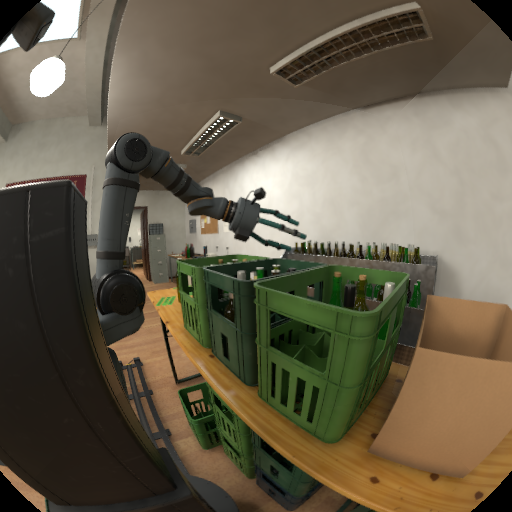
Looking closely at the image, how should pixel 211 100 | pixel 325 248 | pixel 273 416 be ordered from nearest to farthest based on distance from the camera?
pixel 273 416 < pixel 211 100 < pixel 325 248

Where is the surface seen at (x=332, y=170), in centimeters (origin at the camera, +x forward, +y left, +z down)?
(198.1, -84.6, -94.5)

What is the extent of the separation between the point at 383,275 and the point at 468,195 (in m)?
1.51

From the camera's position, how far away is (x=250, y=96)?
1536 millimetres

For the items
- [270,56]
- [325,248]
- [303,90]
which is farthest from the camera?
[325,248]

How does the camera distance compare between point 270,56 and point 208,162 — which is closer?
point 270,56

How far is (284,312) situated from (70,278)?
0.34 metres

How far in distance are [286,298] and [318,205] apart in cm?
205.9

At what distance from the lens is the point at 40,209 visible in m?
0.08

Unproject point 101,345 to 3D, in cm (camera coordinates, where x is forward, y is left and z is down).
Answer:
(14.3, 15.1, 8.8)

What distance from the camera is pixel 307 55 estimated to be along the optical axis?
0.91 m

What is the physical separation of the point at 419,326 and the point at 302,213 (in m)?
1.81

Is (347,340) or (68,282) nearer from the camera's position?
(68,282)

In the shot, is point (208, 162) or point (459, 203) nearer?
point (459, 203)

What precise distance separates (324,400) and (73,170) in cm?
644.2

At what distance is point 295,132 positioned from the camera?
229.1 cm

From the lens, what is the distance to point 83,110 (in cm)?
300.8

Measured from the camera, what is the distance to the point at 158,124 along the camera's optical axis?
1.84m

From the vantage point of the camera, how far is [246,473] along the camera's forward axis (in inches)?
23.02

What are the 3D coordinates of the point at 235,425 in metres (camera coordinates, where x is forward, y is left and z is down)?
(0.550, 0.075, 0.618)

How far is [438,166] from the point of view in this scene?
43.12 inches

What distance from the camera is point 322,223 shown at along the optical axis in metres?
2.18

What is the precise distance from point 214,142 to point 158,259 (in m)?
3.62
